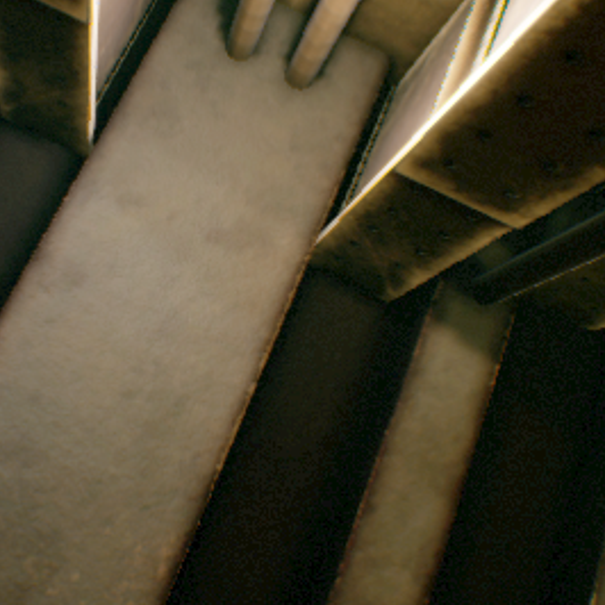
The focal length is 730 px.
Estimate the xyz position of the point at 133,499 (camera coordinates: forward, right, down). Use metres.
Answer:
(4.04, -0.96, 1.08)

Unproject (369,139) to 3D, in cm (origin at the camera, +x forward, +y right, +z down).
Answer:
(542, 46, -121)

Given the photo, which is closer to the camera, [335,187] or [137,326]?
[137,326]

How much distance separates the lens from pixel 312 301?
5003 mm

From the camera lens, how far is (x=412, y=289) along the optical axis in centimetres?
524

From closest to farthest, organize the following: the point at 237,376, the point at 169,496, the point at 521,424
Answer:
the point at 169,496 → the point at 237,376 → the point at 521,424

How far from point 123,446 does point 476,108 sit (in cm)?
258

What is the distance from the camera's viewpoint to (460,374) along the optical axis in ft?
15.7

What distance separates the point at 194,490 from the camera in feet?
13.6

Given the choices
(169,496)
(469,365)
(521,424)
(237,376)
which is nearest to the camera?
(169,496)

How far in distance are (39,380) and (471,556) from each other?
9.50ft

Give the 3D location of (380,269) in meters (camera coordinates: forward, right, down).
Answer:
(4.71, 0.46, -0.22)

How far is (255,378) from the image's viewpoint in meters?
4.40

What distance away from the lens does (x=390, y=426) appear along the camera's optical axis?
4557 mm

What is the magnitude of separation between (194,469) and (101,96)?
2585 millimetres

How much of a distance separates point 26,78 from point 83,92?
0.41 metres

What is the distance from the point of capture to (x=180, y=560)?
13.3ft

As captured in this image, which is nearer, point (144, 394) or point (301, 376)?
point (144, 394)

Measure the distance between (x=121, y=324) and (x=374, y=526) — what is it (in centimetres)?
186

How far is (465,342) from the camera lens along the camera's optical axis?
15.9 feet

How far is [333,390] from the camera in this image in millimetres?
4897

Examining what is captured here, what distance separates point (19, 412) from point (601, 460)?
3.67 meters
